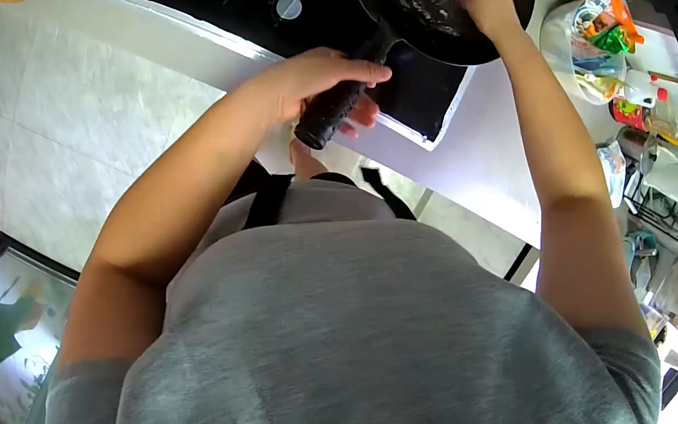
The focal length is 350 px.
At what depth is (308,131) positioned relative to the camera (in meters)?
0.34

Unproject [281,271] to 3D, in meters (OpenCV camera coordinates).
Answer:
(-0.036, 0.038, 0.214)

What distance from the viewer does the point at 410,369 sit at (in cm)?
17.6

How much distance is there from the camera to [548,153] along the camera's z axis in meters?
0.32

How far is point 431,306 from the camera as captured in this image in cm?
20.6

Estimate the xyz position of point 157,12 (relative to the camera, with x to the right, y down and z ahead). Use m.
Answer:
(-0.288, -0.320, 0.432)

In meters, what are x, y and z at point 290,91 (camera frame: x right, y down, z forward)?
(-0.045, -0.112, 0.309)

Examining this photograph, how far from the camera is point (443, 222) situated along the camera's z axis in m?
1.27

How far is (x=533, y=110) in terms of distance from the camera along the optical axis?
33.2 centimetres

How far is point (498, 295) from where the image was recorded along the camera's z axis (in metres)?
0.21

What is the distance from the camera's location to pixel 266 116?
1.015 feet

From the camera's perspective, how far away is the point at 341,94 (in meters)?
0.35
